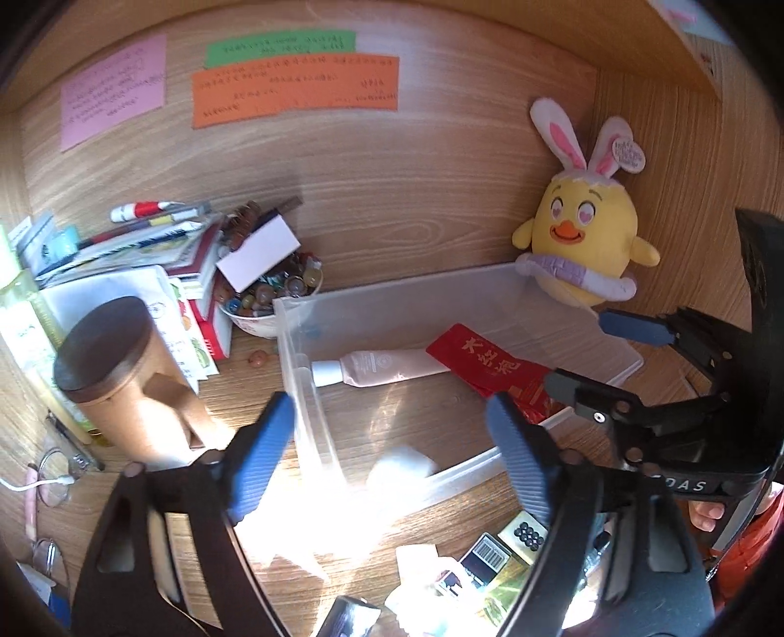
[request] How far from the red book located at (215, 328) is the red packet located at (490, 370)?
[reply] 24.4 cm
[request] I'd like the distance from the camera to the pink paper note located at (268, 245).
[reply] 23.8 cm
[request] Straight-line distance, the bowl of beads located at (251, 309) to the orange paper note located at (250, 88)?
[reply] 21.4 cm
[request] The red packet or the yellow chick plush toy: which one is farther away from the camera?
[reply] the yellow chick plush toy
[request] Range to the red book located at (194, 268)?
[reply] 18.9 cm
